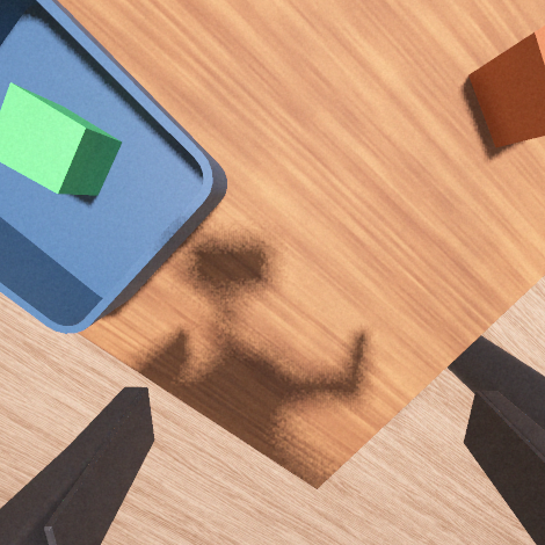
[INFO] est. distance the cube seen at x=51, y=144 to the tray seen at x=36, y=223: 0.057m.
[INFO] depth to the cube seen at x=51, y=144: 0.127m.
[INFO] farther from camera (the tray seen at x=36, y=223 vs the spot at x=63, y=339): The spot at x=63, y=339.
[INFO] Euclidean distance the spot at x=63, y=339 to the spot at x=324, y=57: 0.986m.
